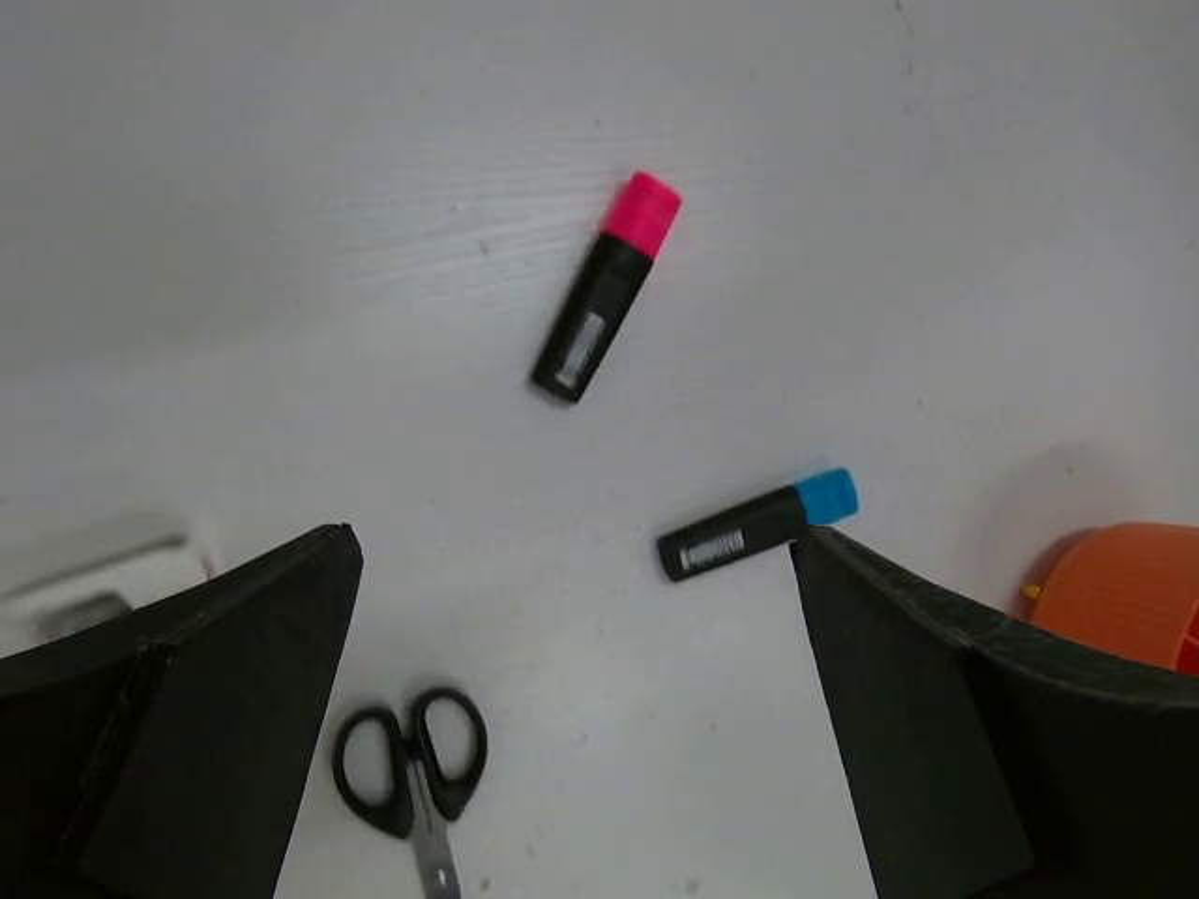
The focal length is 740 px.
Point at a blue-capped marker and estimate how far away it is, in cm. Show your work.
Location: (772, 519)
Opposite edges: (749, 500), (767, 547)
Size in pixels = √((767 − 749)² + (547 − 500)²) = 50 px
True size ≈ 2.4 cm
Distance from the camera = focal length × true size / size in pixels = 740 × 2.4 / 50 = 35.5 cm
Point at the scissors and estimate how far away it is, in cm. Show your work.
Location: (418, 819)
Opposite edges: (340, 793), (473, 793)
Size in pixels = 473 − 340 = 133 px
True size ≈ 5.5 cm
Distance from the camera = focal length × true size / size in pixels = 740 × 5.5 / 133 = 30.6 cm
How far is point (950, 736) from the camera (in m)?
0.085
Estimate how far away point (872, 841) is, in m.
0.112
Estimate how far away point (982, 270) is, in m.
0.399
